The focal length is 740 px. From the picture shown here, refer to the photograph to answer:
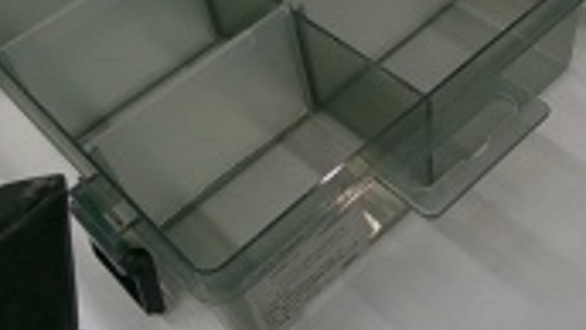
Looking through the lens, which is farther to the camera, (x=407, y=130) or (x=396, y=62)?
(x=396, y=62)

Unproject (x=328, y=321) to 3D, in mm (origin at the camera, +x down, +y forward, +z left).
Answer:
(39, 185, -9)

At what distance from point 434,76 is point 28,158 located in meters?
0.128

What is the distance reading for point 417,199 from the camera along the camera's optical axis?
0.161 meters

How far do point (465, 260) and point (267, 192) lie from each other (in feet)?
0.191

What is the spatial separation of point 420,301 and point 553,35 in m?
0.080

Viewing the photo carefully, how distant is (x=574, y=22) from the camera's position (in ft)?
0.650

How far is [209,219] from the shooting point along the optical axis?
20.9 cm

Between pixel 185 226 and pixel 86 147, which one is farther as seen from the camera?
pixel 185 226

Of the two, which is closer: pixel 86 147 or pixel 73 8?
pixel 86 147

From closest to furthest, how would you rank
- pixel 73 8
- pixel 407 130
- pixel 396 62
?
pixel 407 130, pixel 73 8, pixel 396 62

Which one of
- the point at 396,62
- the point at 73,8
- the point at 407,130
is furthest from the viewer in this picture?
the point at 396,62

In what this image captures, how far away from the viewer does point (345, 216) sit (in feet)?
0.559

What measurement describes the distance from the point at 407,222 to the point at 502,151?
0.137ft

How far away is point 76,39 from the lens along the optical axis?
21.2 cm

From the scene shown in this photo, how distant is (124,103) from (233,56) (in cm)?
6.2

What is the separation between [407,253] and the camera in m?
0.193

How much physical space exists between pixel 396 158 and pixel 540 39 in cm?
5.6

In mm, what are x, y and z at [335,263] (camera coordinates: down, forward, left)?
(24, 184, -11)

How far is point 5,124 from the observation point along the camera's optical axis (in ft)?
0.810

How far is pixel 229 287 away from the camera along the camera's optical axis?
15.1cm

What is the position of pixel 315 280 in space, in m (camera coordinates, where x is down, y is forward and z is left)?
(0.028, 0.181, -0.006)

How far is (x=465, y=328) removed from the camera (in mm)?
178
